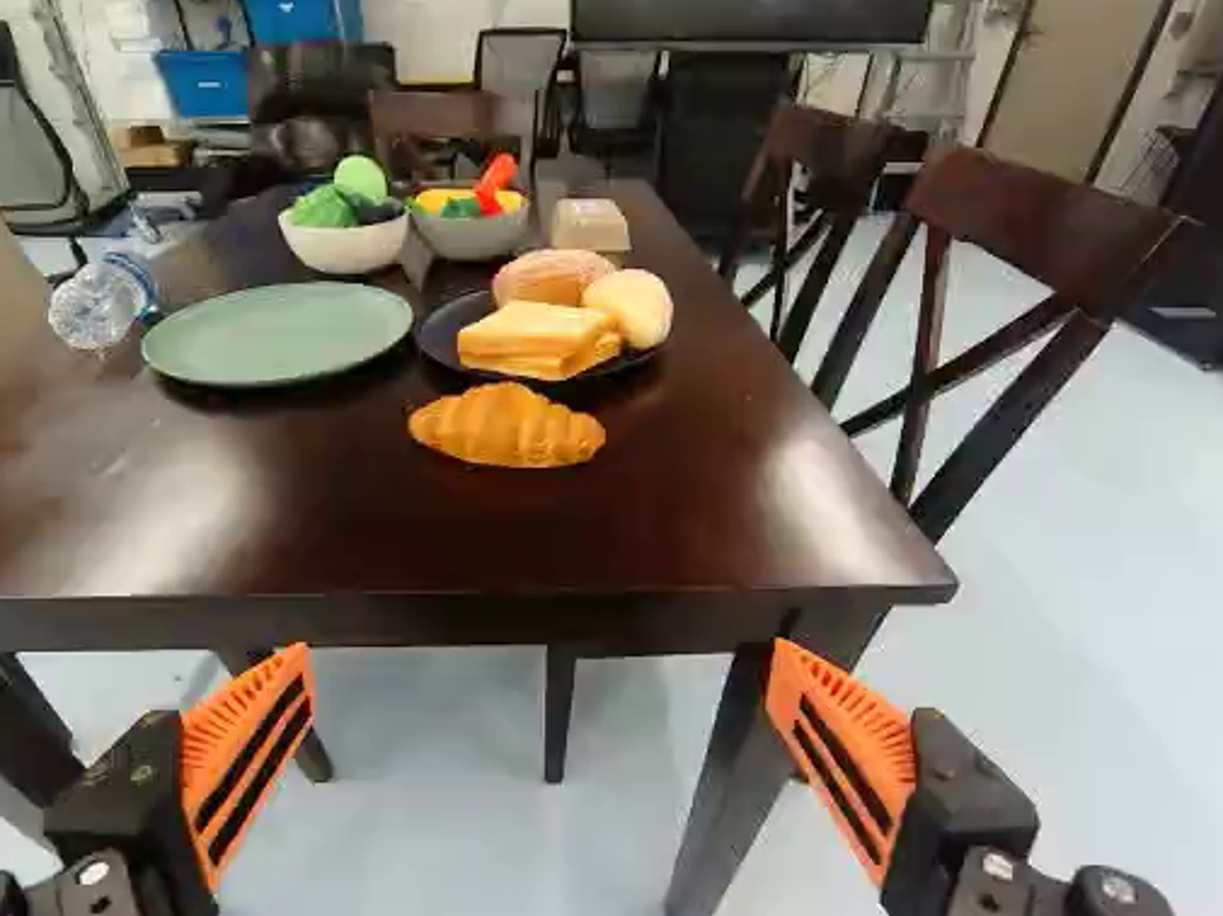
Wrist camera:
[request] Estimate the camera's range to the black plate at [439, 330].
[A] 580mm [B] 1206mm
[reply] A
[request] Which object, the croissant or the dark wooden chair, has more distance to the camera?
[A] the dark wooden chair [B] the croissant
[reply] A
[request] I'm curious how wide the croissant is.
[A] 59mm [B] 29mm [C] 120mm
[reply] A
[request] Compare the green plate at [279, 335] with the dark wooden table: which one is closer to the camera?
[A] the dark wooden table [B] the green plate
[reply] A
